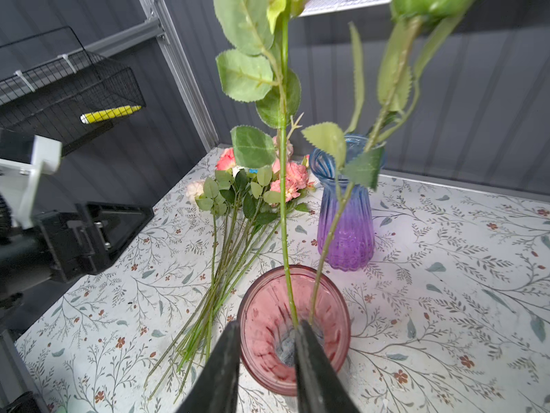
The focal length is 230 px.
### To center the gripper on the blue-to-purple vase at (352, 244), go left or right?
Right.

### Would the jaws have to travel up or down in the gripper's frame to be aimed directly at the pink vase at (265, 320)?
Down.

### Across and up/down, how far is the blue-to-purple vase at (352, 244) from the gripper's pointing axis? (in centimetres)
14.3 centimetres to the right; 14.3 centimetres down.

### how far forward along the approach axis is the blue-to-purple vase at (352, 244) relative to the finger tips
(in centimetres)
24.6 centimetres.

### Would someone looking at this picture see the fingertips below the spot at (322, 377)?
No.

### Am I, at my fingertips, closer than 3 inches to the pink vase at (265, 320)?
No.

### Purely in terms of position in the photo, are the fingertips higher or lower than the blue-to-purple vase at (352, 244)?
Lower.

